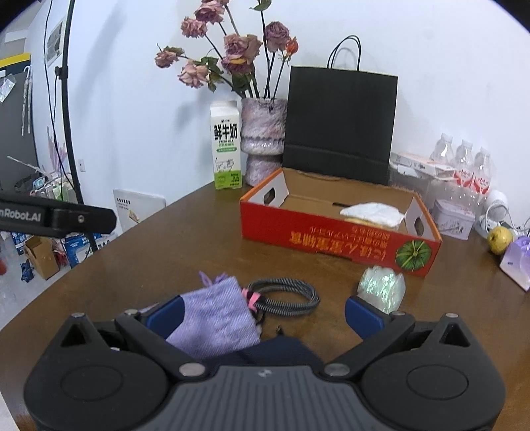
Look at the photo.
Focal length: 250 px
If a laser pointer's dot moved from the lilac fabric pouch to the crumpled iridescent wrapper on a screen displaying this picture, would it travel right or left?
right
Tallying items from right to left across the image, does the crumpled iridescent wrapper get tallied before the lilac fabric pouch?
yes
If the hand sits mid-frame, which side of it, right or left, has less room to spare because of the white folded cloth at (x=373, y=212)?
right
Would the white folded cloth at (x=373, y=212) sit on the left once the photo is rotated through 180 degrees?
yes
